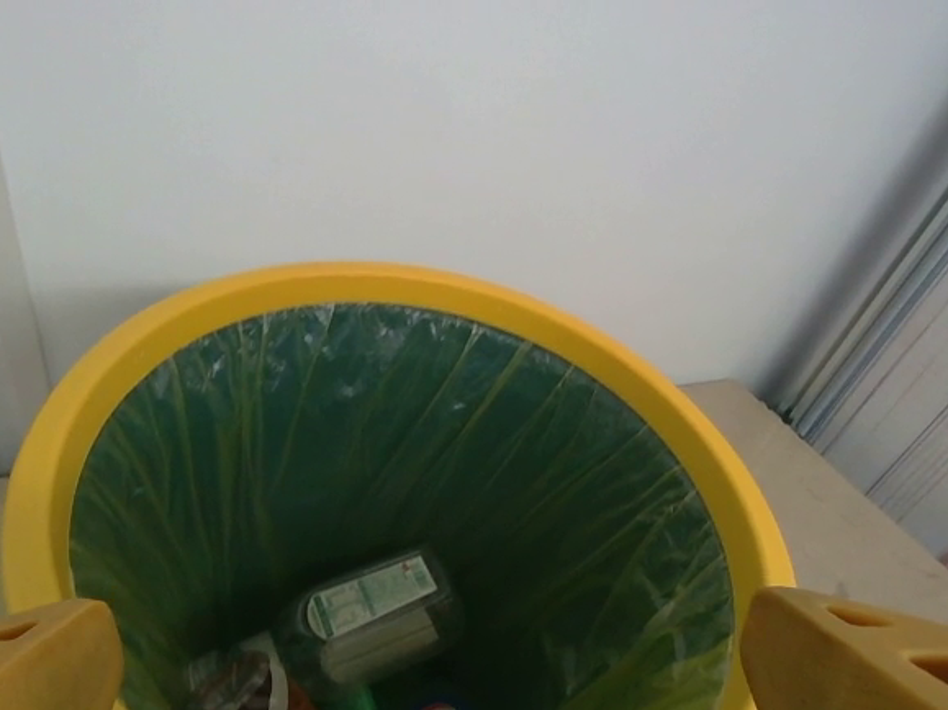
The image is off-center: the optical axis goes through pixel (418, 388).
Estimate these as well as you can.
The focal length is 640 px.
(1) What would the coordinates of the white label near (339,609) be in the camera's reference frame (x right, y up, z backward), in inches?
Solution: (-1.9, -5.2, -15.0)
